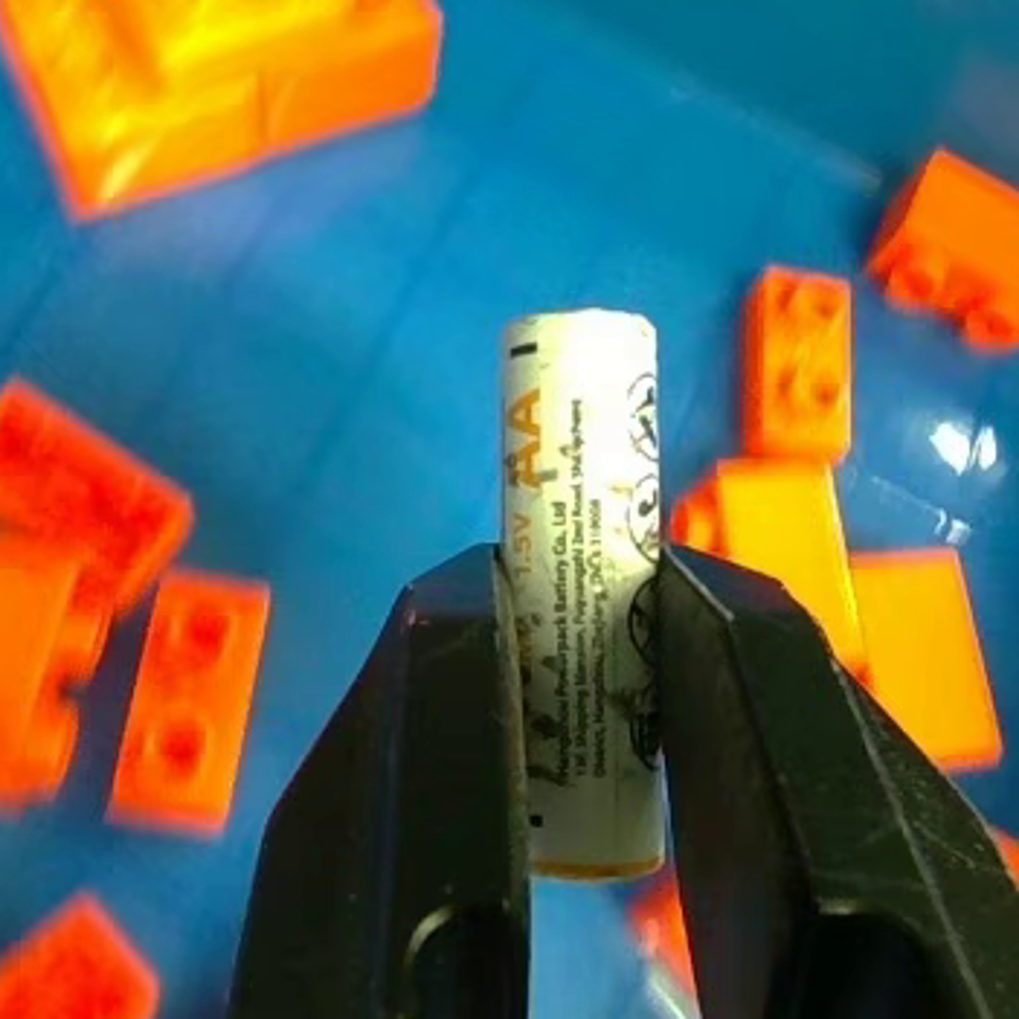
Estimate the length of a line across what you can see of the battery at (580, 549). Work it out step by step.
True size ≈ 4.9 cm
Opposite edges: (578, 312), (583, 878)
Size in the image = √((583 - 578)² + (878 - 312)²) = 566 px
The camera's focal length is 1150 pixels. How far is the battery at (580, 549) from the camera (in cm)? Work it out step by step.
Depth = focal length × true size / size in the image = 1150 × 4.9 / 566 = 10.0 cm
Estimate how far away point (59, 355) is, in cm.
17.2
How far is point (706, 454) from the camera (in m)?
0.187
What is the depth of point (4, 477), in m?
0.161
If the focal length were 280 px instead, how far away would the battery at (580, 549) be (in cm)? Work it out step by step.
Depth = focal length × true size / size in the image = 280 × 4.9 / 566 = 2.4 cm
